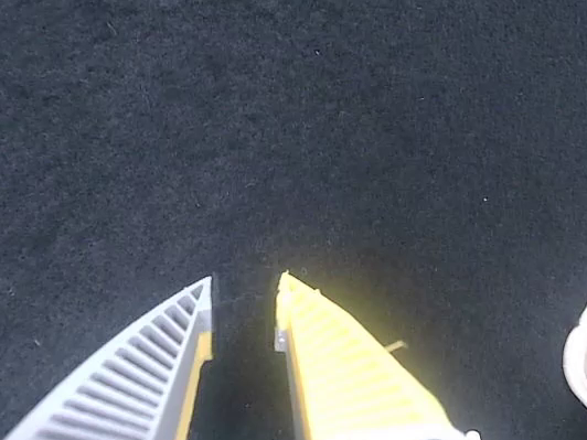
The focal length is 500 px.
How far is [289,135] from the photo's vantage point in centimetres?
19.1

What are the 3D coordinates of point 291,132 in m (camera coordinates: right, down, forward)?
(-0.001, -0.033, 0.192)

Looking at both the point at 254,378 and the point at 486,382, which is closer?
the point at 254,378

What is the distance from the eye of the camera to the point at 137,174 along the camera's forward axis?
16.8 cm

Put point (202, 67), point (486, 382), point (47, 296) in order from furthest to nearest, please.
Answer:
1. point (486, 382)
2. point (202, 67)
3. point (47, 296)

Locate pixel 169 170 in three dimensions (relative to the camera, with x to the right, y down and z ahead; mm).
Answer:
(-43, -17, 172)

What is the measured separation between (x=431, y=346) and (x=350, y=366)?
0.374ft

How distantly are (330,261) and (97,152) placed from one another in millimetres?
91

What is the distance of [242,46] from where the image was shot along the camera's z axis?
0.189m

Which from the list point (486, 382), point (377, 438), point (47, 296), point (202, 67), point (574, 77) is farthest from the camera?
point (574, 77)

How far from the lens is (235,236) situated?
17.7 centimetres

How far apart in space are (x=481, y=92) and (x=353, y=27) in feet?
0.219

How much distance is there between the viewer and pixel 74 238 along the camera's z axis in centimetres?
15.8

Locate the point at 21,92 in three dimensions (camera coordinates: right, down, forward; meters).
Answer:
(-0.088, -0.041, 0.159)

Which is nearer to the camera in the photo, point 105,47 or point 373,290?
point 105,47

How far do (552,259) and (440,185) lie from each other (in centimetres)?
6.5

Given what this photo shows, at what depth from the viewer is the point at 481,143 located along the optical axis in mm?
225

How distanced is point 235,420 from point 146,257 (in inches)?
2.45

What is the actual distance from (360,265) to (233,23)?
10.4 cm

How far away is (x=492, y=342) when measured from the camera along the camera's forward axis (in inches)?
8.34

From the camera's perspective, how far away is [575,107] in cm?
25.0

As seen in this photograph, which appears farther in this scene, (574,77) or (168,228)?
(574,77)

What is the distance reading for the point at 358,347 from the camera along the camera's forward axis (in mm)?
103
